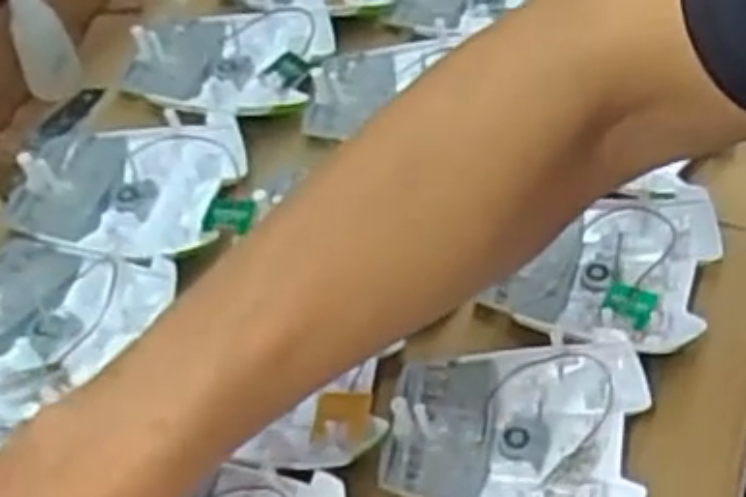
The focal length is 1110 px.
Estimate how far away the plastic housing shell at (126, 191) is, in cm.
56.8
